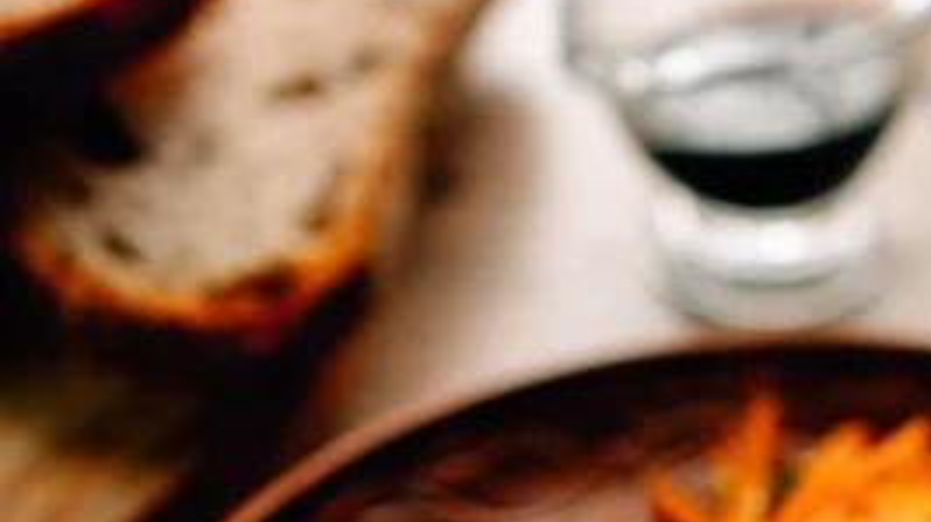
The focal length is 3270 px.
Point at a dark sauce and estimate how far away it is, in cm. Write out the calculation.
Position in the image: (768, 106)
Opposite edges: (638, 138), (901, 75)
Apparent size = √((901 - 638)² + (138 - 75)²) = 270 px
Physical size ≈ 4.7 cm
Depth = focal length × physical size / apparent size = 3270 × 4.7 / 270 = 56.9 cm
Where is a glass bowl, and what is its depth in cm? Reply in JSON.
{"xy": [761, 89], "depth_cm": 57.4}
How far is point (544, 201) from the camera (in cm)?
62.7
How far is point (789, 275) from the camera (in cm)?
59.6
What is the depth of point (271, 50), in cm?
61.0
